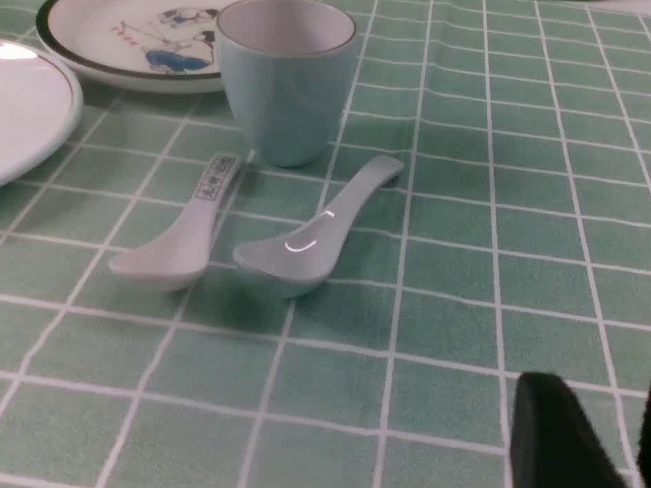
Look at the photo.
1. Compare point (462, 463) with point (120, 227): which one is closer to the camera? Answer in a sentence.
Comparing how far point (462, 463) and point (120, 227) are from the camera, the nearer is point (462, 463).
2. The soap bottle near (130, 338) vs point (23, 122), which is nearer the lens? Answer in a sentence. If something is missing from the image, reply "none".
none
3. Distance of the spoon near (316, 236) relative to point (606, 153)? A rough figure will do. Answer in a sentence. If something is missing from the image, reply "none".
The direct distance between point (606, 153) and the spoon near (316, 236) works out to 21 cm.
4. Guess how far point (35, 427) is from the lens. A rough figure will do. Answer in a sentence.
The depth of point (35, 427) is 25 cm.
